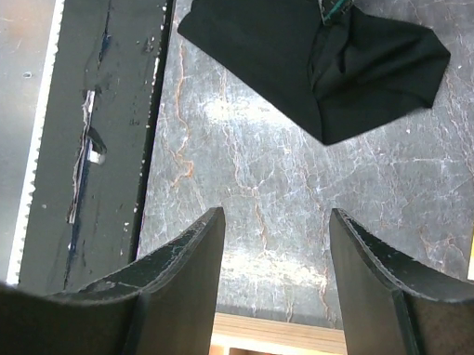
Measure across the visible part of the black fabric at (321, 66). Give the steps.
True size ≈ 23.2 cm
Edges: (184, 18), (431, 105)
Size in the image = √((431 - 184)² + (105 - 18)²) = 262 px
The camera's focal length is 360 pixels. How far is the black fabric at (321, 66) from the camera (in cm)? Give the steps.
Depth = focal length × true size / size in the image = 360 × 23.2 / 262 = 31.9 cm
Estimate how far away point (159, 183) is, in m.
0.32
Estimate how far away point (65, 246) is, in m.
0.33
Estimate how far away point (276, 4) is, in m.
0.32
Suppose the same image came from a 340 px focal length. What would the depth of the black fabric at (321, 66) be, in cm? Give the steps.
Depth = focal length × true size / size in the image = 340 × 23.2 / 262 = 30.1 cm
